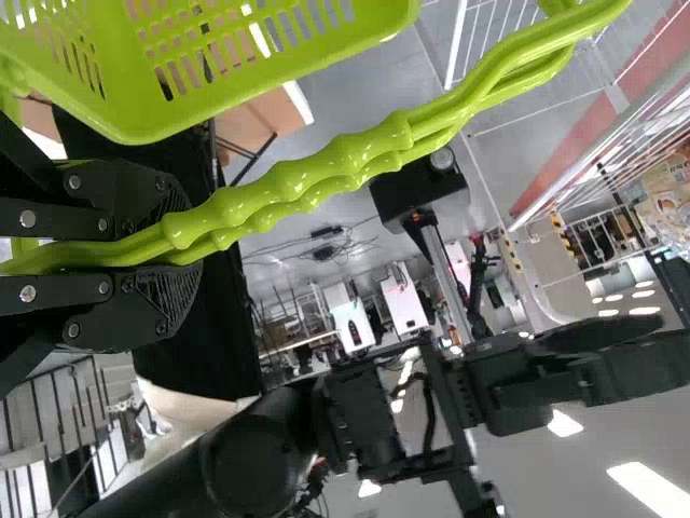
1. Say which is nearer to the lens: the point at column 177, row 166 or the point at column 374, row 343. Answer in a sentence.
The point at column 177, row 166 is closest.
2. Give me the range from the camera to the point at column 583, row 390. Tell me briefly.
Close to 25 centimeters.
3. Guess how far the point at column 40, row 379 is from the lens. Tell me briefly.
About 574 centimeters from the camera.
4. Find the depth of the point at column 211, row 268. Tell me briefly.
Roughly 121 centimeters.
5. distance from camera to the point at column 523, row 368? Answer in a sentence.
It's 30 centimeters away.
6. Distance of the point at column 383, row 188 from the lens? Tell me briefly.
Somewhere near 267 centimeters.
